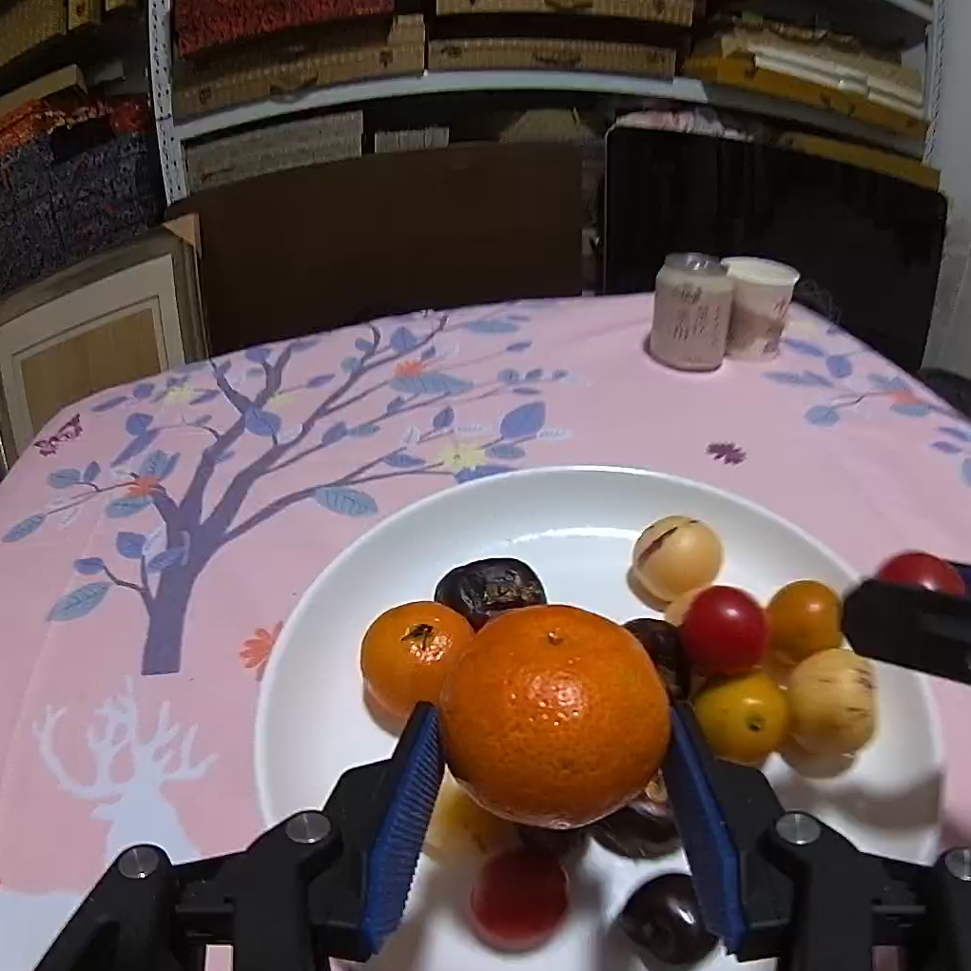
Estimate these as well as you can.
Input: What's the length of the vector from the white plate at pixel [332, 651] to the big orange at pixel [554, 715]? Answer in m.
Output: Approximately 0.152 m.
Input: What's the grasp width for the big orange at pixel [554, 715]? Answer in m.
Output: Probably around 0.043 m.
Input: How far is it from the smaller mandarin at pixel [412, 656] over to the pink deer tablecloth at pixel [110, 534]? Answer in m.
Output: Just about 0.264 m.
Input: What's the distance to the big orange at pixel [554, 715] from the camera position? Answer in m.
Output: The depth is 0.098 m.
